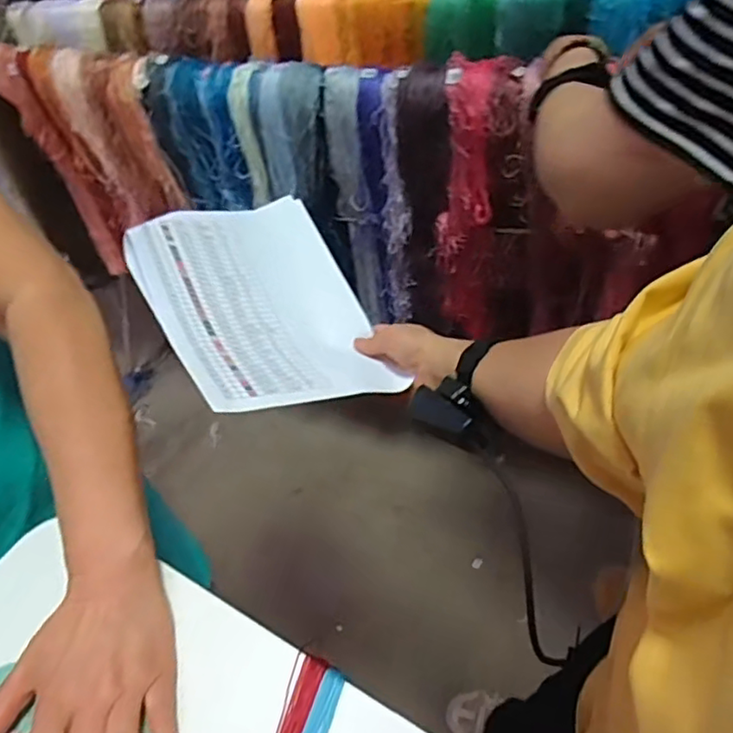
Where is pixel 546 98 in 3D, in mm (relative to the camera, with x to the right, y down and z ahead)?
(187, -278, 633)

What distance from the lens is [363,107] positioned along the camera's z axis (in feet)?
3.29

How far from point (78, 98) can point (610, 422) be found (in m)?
1.37

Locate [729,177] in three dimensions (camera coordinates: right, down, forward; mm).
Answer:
(250, -130, 420)

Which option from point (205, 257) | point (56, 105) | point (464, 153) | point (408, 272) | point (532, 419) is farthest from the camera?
point (56, 105)

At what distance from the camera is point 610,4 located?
91.0 centimetres

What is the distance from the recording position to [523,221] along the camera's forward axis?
98.0cm

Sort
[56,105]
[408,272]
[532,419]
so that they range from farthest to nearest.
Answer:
[56,105], [408,272], [532,419]

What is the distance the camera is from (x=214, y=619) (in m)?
0.44

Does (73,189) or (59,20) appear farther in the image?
(73,189)

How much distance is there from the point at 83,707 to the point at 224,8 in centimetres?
128.8

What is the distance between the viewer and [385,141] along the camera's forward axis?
1.01 metres

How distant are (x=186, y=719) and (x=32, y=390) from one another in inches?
10.19

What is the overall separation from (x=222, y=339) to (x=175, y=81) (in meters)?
0.81

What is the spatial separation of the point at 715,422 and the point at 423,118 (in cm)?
86.1

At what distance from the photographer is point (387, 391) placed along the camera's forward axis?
57.6 centimetres

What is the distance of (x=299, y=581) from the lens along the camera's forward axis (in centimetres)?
137.1

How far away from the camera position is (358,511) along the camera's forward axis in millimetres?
1603

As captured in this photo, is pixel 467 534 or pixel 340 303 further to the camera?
pixel 467 534

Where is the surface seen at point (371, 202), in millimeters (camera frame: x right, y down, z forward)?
(9, -298, 1112)

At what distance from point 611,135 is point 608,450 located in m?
0.31

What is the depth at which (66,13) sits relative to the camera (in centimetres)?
144.8

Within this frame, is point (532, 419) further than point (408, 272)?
No
